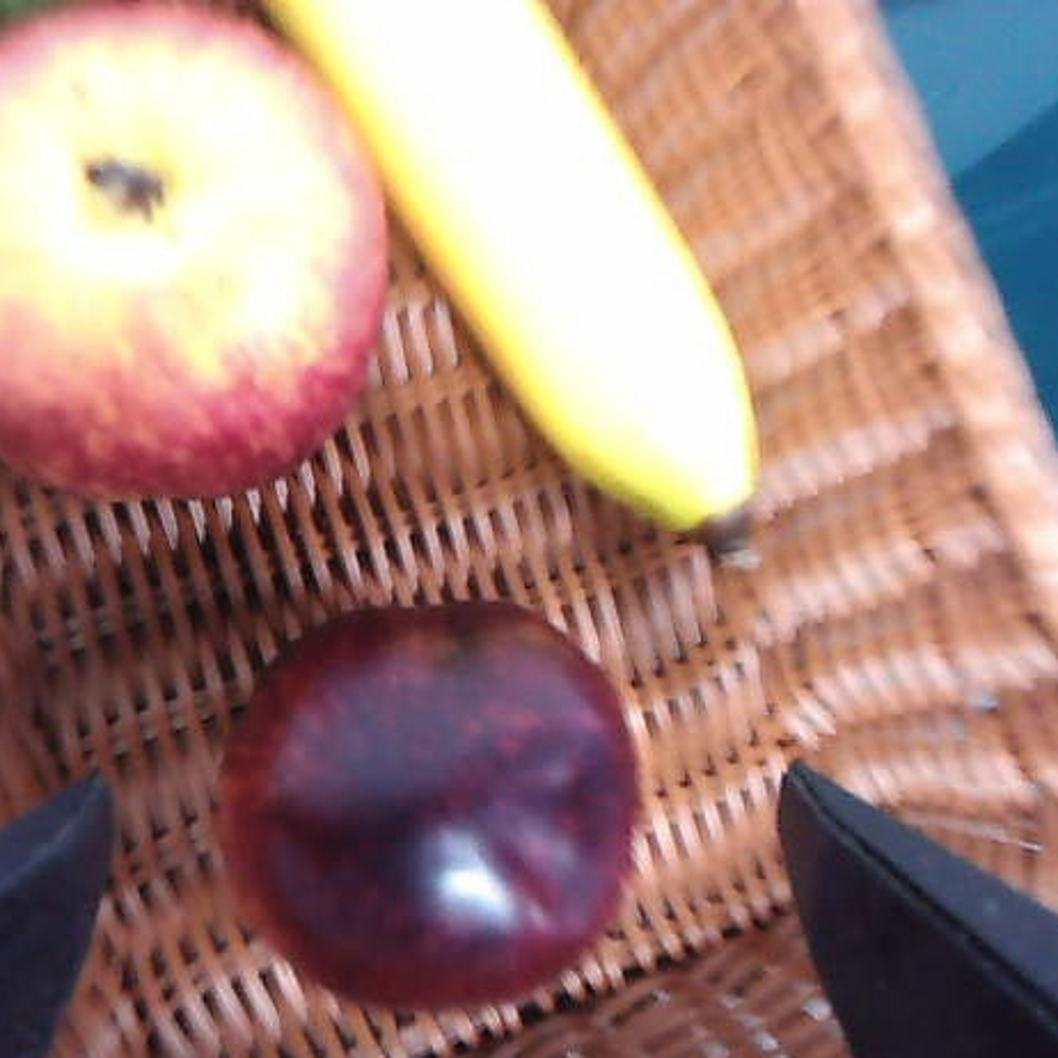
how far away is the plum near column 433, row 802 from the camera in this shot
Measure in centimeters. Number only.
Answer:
13.1
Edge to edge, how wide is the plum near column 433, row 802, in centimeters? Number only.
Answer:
5.8
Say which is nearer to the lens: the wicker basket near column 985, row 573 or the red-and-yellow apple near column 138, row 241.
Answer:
red-and-yellow apple
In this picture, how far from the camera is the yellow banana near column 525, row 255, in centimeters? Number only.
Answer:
16.9
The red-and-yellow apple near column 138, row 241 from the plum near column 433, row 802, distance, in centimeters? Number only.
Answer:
7.9
